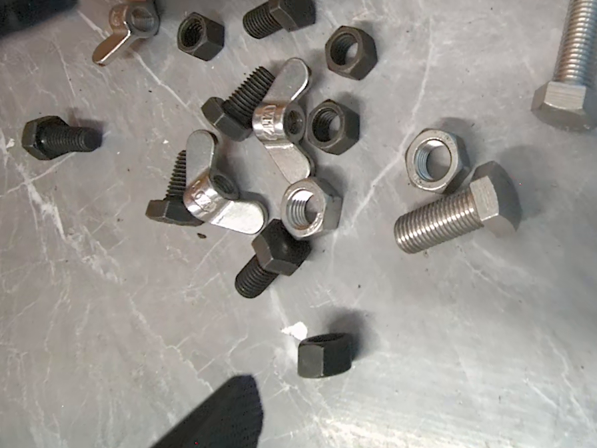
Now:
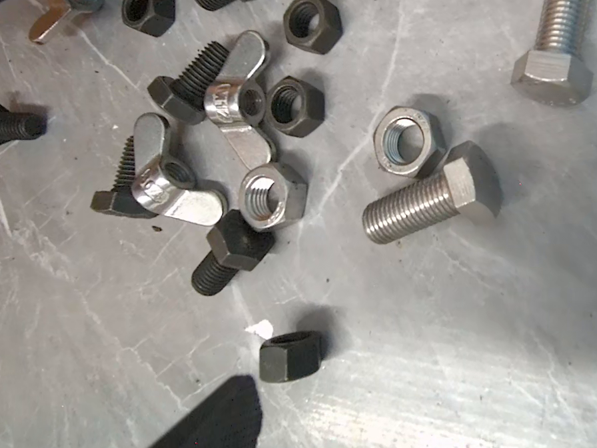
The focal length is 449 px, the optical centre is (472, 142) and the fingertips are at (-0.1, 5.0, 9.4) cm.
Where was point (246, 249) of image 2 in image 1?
[286, 255]
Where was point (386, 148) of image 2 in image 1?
[416, 166]
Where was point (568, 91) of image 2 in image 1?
[582, 118]
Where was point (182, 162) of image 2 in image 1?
[227, 175]
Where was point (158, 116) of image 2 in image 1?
[208, 133]
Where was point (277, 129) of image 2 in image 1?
[316, 147]
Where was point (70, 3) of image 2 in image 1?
[130, 29]
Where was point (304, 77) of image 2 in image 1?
[341, 100]
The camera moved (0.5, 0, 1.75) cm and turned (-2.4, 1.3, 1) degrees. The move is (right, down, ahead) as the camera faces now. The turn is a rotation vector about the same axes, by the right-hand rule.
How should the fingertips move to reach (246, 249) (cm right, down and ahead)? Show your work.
Match in image 1: (286, 255)
Lens distortion: small
Corrected for the turn = (286, 255) rotated by (2.4, -1.3, -1) degrees = (278, 239)
Parallax in x = 278 - 246 = 32 px
Pixels from centre = 278 - 472 = -194 px
Depth = (focal length * move right - pixels from centre * move ahead) / parallax = (449 * 0.5 - (-194) * 1.75) / 32 = (224.5 - (-339.5)) / 32 = 564 / 32 = 17.6 cm
Right of the camera ~ -8.9 cm
Down from the camera ~ 3.9 cm
Offset = (right, down, depth) - fingertips = (-8.9, 3.9, 17.6) - (-0.1, 5.0, 9.4) = (-8.8, -1.1, 8.2) cm
Would closing now pinch that exact spot? no
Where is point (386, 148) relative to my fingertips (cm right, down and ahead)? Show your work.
Match in image 1: (416, 166)
Lens distortion: small
Corrected for the turn = (416, 166) rotated by (2.4, -1.3, -1) degrees = (406, 148)
Parallax in x = 406 - 386 = 20 px
Pixels from centre = 406 - 472 = -66 px
Depth = (focal length * move right - pixels from centre * move ahead) / parallax = (449 * 0.5 - (-66) * 1.75) / 20 = (224.5 - (-115.5)) / 20 = 340 / 20 = 17.0 cm
Right of the camera = (x - centre x) * depth / focal length = (386 - 472) * 17.0 / 449 = -3.3 cm
Down from the camera = (y - centre y) * depth / focal length = (148 - 142) * 17.0 / 449 = 0.2 cm
Offset = (right, down, depth) - fingertips = (-3.3, 0.2, 17.0) - (-0.1, 5.0, 9.4) = (-3.2, -4.8, 7.6) cm
Would closing now pinch that exact spot? no
